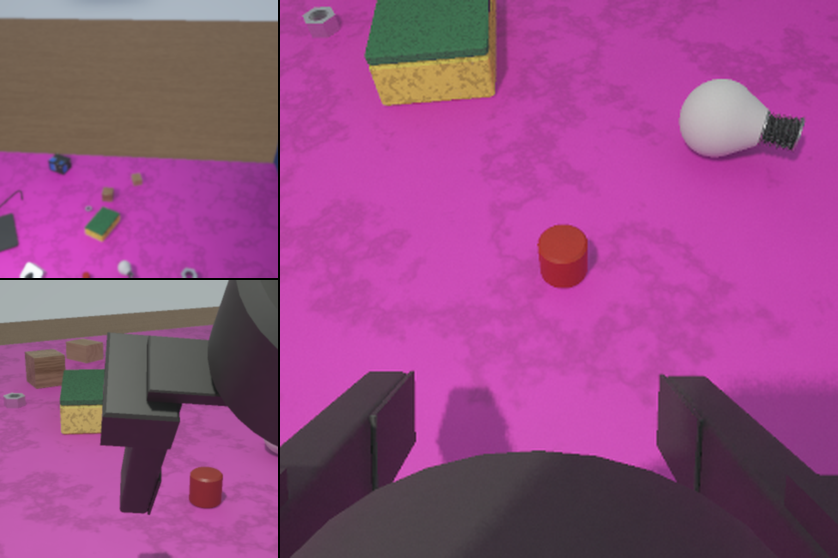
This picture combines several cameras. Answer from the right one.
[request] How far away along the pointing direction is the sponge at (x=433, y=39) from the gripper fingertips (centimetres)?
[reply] 15.5 centimetres.
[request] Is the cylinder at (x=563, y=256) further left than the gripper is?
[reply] No.
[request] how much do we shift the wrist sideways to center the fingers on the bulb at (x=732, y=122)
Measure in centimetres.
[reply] 9.0 centimetres to the right.
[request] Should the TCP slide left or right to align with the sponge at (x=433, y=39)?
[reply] Left.
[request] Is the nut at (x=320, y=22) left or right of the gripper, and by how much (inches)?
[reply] 5.5 inches to the left.
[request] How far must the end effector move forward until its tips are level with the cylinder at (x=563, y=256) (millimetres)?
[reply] 70 millimetres.
